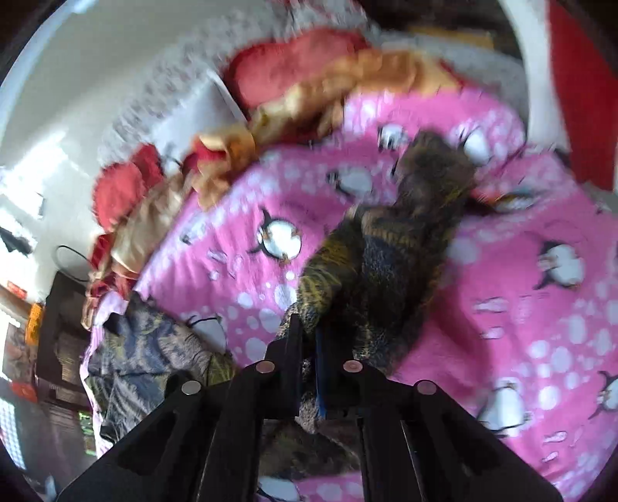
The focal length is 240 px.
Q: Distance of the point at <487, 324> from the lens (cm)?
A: 11.1
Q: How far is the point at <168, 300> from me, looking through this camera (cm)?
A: 20.7
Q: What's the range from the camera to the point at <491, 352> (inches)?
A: 4.2
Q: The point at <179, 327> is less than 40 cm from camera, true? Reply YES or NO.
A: YES.
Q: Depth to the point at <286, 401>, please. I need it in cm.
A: 6.6
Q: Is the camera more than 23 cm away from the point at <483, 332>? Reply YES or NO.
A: NO.
